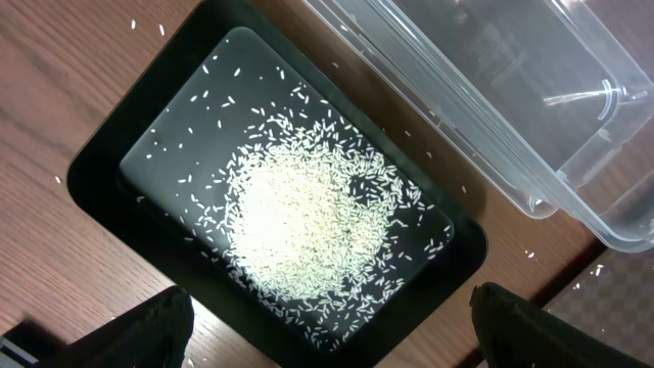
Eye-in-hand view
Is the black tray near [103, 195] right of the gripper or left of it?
Left

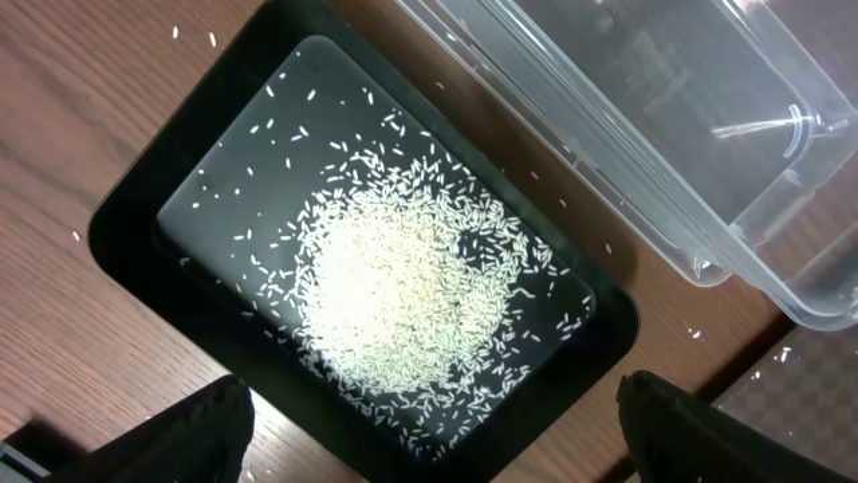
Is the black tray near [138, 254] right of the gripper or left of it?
Left

